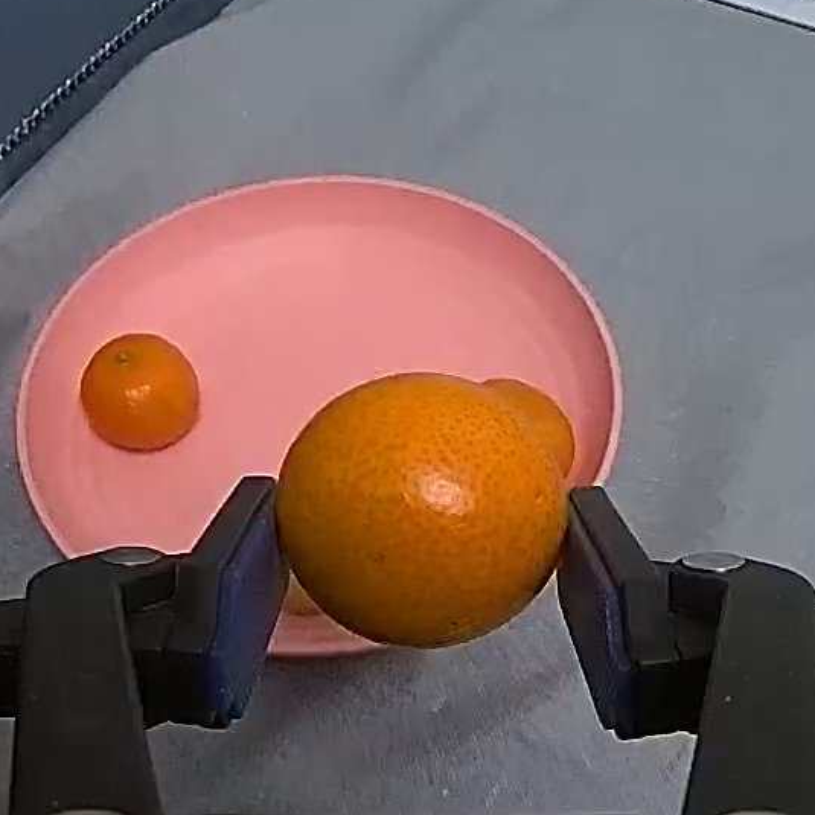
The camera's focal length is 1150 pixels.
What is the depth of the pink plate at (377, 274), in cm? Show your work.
Real size ≈ 20.1 cm
Edge pixels: (17, 398), (598, 306)
Apparent size = √((598 - 17)² + (398 - 306)²) = 588 px
Distance from the camera = focal length · real size / apparent size = 1150 · 20.1 / 588 = 39.3 cm
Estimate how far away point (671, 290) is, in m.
0.43
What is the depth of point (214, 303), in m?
0.42
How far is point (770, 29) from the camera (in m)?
0.56
